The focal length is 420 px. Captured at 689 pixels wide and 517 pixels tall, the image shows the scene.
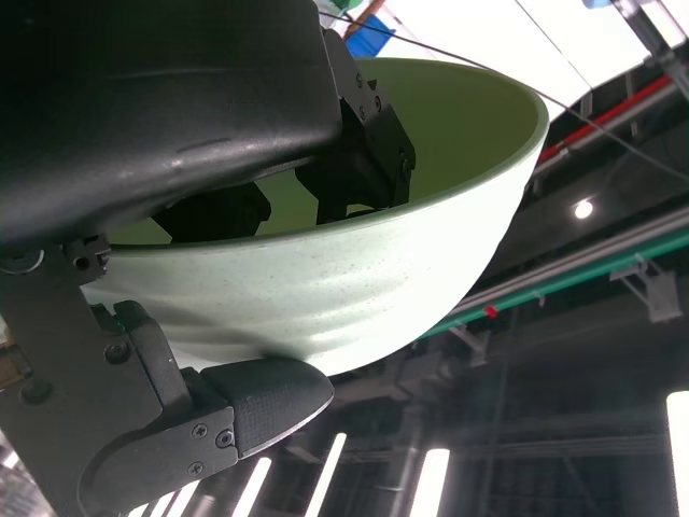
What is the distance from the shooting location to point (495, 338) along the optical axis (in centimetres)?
404.4

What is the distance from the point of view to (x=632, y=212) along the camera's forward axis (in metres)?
3.461

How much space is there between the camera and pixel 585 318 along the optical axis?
11.303ft

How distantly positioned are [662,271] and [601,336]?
642mm

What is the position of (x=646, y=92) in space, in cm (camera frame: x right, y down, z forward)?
(281.1, -160.2, 397.8)

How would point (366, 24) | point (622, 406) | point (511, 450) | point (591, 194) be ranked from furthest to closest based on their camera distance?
point (591, 194) > point (511, 450) > point (622, 406) > point (366, 24)

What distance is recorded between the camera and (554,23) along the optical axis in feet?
5.552

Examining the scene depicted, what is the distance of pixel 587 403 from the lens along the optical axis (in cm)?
306.9

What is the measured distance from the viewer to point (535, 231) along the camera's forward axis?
4219 mm

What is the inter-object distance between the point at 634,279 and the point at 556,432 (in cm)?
127.1

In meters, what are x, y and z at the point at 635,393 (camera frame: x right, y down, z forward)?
(1.940, 0.914, 2.853)

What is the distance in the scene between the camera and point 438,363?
4398 millimetres

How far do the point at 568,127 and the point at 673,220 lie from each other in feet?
7.416

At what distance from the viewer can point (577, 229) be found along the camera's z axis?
3.798 m

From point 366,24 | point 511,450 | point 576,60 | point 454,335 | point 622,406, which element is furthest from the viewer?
point 454,335

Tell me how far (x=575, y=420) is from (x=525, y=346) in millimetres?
794

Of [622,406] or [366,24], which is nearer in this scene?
[366,24]

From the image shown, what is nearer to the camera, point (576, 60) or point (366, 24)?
point (366, 24)

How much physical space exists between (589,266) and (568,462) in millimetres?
1408

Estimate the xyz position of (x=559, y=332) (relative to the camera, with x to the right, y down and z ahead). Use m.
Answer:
(1.758, 0.613, 3.564)

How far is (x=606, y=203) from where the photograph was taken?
12.163ft

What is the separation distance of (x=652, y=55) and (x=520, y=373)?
11.064ft

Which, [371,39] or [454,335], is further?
[454,335]
